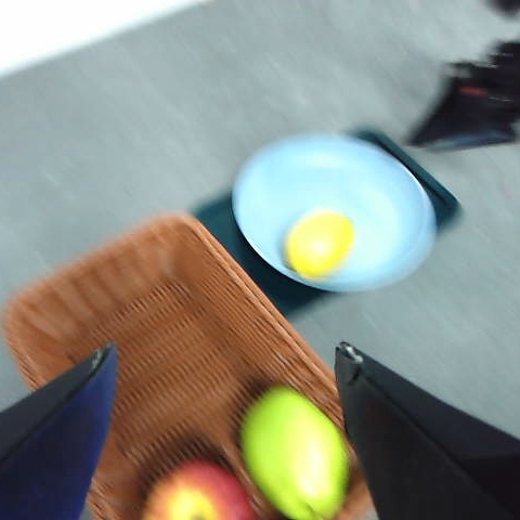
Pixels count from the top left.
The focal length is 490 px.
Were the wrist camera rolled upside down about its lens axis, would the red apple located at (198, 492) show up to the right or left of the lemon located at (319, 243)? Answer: Right
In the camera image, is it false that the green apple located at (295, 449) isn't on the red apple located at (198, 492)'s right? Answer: Yes
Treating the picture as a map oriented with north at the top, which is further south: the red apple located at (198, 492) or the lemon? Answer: The red apple
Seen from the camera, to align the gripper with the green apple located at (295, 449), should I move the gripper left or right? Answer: Right
